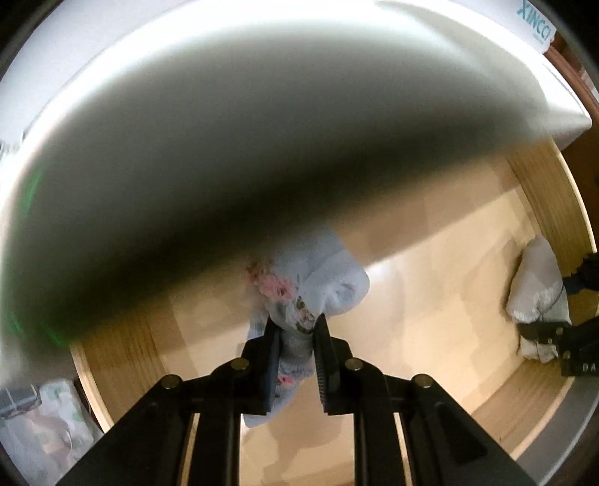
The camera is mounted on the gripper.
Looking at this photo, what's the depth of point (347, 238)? 5.7 inches
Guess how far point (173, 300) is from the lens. 5.6 inches
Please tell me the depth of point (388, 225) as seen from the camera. 5.7 inches
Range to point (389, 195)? 5.8 inches
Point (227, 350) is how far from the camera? 5.3 inches
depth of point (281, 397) 4.3 inches
